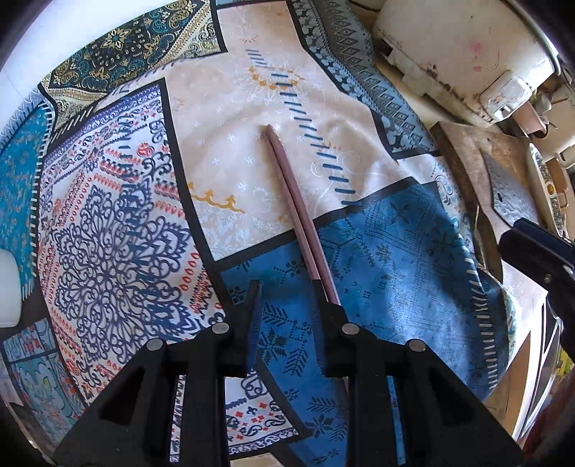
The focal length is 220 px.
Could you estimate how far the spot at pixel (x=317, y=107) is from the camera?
0.168 metres

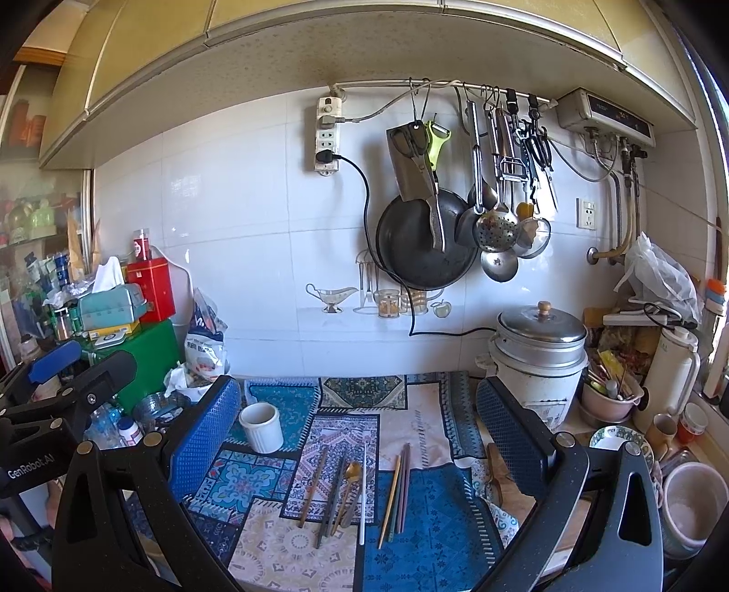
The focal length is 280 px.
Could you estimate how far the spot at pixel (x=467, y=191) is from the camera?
0.607 metres

